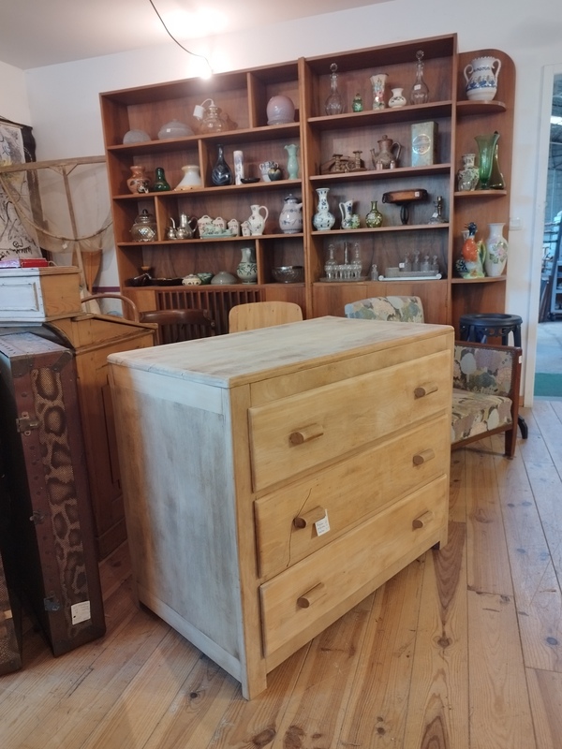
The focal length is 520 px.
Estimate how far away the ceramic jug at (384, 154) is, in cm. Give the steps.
Edges: (385, 135), (385, 169)
Physical span ≈ 22.1 cm
Apparent span = 169 − 135 = 34 px
Depth = focal length × physical span / apparent span = 520 × 22.1 / 34 = 338.0 cm
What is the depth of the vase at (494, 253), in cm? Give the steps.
Edges: (497, 222), (495, 277)
Physical span ≈ 33.1 cm
Apparent span = √((497 − 495)² + (277 − 222)²) = 55 px
Depth = focal length × physical span / apparent span = 520 × 33.1 / 55 = 312.9 cm
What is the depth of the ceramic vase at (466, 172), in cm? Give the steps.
Edges: (468, 153), (468, 191)
Physical span ≈ 23.1 cm
Apparent span = 191 − 153 = 38 px
Depth = focal length × physical span / apparent span = 520 × 23.1 / 38 = 316.1 cm
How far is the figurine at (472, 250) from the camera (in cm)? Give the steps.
Edges: (470, 222), (469, 279)
Physical span ≈ 34.0 cm
Apparent span = √((470 − 469)² + (279 − 222)²) = 57 px
Depth = focal length × physical span / apparent span = 520 × 34.0 / 57 = 310.2 cm
